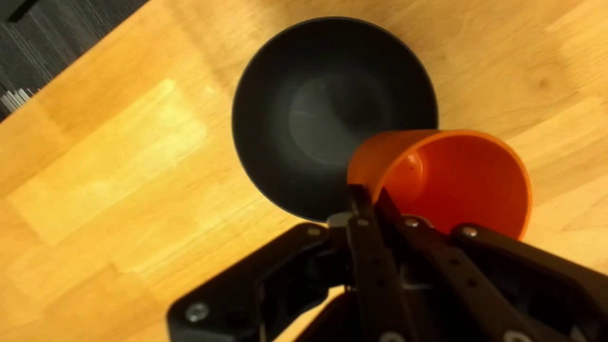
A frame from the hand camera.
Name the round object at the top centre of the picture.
A bowl
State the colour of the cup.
The cup is orange.
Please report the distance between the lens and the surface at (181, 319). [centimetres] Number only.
8.1
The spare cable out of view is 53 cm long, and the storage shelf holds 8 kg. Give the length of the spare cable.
53 cm
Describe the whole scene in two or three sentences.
A black gripper reaches in from the bottom of the picture towards an orange cup tipped over beside a round black bowl. Both rest on or above a light wooden surface. A dark area is visible beyond its edge in the top left corner.
